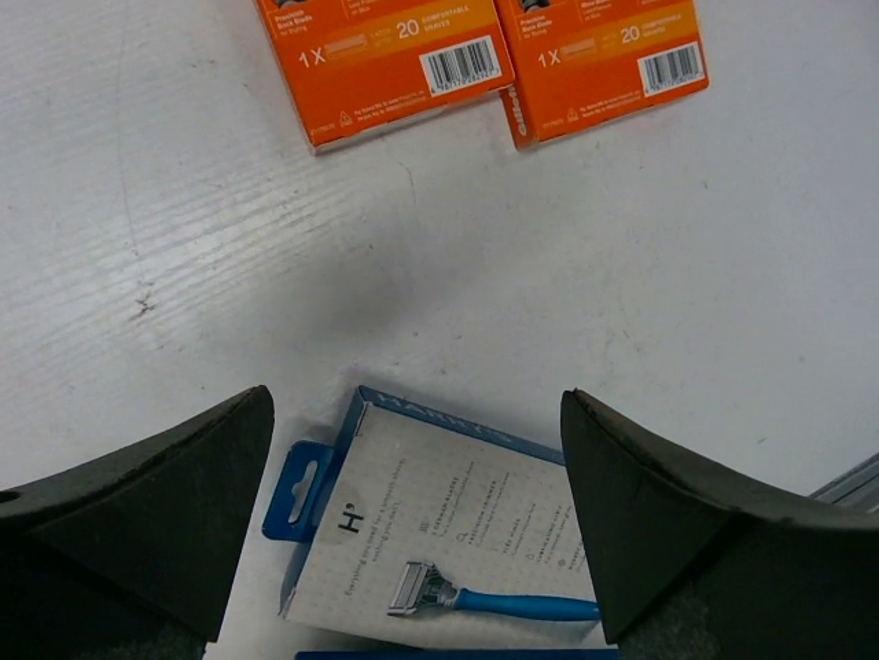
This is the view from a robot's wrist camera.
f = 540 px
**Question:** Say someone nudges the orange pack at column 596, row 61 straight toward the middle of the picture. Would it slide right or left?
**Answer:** left

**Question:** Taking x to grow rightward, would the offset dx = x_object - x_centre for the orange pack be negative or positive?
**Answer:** positive

